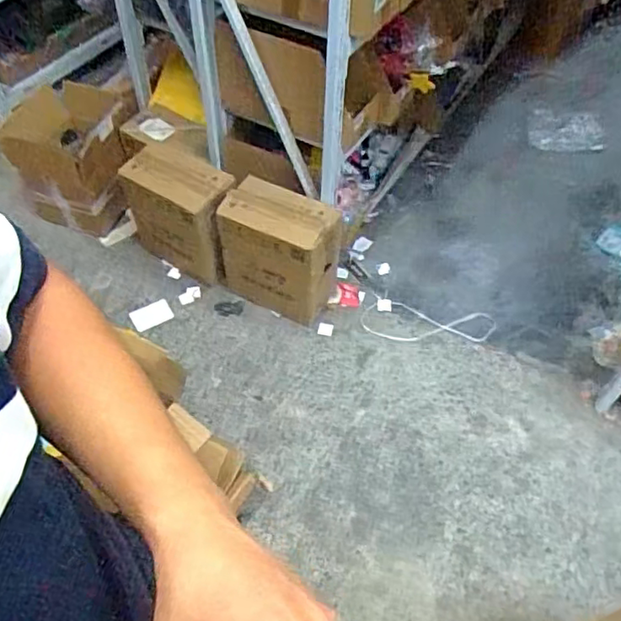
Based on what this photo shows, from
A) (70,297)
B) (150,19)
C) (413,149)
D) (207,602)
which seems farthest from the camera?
(413,149)

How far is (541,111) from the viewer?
252.5cm

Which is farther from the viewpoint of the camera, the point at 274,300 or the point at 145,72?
the point at 145,72

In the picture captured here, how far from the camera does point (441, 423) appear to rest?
1.684 metres

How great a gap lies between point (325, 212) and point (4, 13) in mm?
1743

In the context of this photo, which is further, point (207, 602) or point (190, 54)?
point (190, 54)

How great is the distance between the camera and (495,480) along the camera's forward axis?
1.593 m

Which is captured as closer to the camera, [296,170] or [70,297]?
[70,297]

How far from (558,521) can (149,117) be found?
5.455 feet

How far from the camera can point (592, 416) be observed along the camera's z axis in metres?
1.697

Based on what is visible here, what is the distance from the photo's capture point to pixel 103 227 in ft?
6.636

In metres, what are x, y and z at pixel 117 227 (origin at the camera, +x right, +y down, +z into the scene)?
(-0.640, -0.276, 2.019)

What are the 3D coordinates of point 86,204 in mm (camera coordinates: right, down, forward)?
(-742, -351, 2014)

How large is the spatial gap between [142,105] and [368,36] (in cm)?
85.8

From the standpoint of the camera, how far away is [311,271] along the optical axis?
5.431 feet

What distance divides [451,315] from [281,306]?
52.8 cm

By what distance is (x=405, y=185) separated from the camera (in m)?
2.143

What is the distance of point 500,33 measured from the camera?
97.87 inches

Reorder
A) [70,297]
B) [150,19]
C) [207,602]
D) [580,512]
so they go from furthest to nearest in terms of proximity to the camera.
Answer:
[150,19] → [580,512] → [70,297] → [207,602]

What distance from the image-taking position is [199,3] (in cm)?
156.9

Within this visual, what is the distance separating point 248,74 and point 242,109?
11.0 cm

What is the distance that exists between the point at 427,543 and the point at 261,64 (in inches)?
50.56

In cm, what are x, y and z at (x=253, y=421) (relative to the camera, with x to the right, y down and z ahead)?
(-15.9, 30.7, 168.2)
